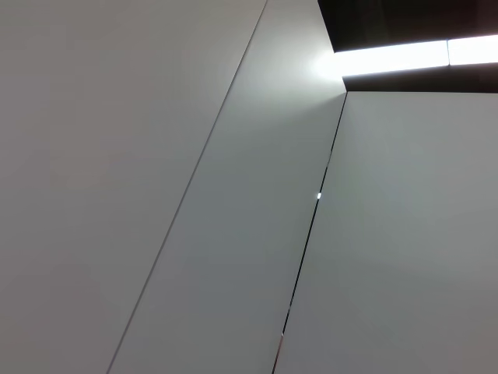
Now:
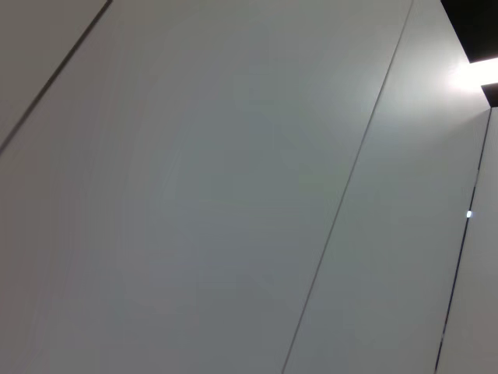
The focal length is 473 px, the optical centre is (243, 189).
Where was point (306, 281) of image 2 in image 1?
[144, 264]
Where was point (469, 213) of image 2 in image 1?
[319, 194]
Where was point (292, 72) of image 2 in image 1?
[140, 15]
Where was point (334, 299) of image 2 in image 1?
[176, 283]
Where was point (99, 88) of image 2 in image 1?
out of view
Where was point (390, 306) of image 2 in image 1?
[237, 288]
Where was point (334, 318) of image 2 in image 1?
[174, 304]
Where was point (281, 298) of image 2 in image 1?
[110, 284]
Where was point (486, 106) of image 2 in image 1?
[343, 90]
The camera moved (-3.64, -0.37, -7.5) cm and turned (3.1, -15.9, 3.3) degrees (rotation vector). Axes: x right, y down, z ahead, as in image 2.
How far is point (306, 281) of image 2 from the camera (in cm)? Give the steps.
Match in image 1: (144, 264)
Lens distortion: small
With the camera's turn undone = (144, 264) rotated by (-3.1, 15.9, -3.3) degrees = (282, 291)
Parallax in x = 282 − 306 = -24 px
Pixels from centre = 282 − 243 = 39 px
Depth = (focal length × move right − pixels from centre × move ahead) / parallax = (473 × (-3.64) − 39 × (-7.5)) / (-24) = (-1721.72 − (-292.5)) / (-24) = -1429.22 / (-24) = 59.6 cm
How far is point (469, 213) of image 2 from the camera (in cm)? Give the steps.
Match in image 1: (319, 194)
Lens distortion: small
With the camera's turn undone = (319, 194) rotated by (-3.1, 15.9, -3.3) degrees = (465, 213)
Parallax in x = 465 − 469 = -4 px, too small to triangulate
Estimated depth ≈ 96.0 cm
